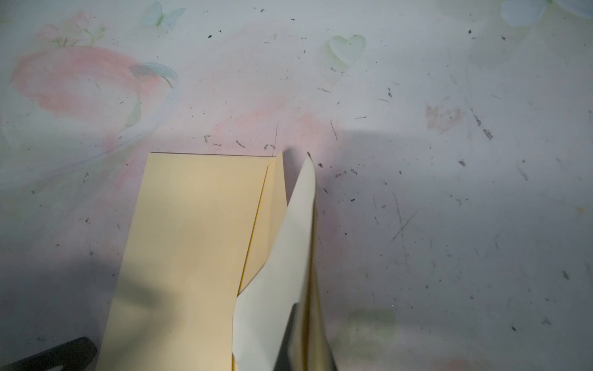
Operator: Give me the range from the camera to the surface at column 393, row 202. Tell me briefly.
Robot: Roughly 15.6 centimeters.
Operator: Give me the range from the camera to the surface at column 426, row 79. Tell me briefly.
Robot: Roughly 18.0 centimeters.
Operator: Give me the range from the camera to the surface at column 430, row 113. Tell me briefly.
Robot: Roughly 17.2 centimeters.
Operator: Give me the range from the camera to the surface at column 328, row 55. Tell me briefly.
Robot: Roughly 19.3 centimeters.
Operator: Give me the range from the camera to the surface at column 428, row 228. Tell me briefly.
Robot: Roughly 15.0 centimeters.
Operator: Give me the range from the camera to the surface at column 325, row 26. Tell me briefly.
Robot: Roughly 20.1 centimeters.
Operator: how far between the surface at column 430, row 113 and the surface at column 325, row 26
Tell me briefly.
Robot: About 12.5 centimeters, straight-line.
Operator: What is the Euclidean distance between the surface at column 515, row 67 and the surface at column 426, row 79? Answer in a sentence.
Robot: My estimate is 7.5 centimeters.
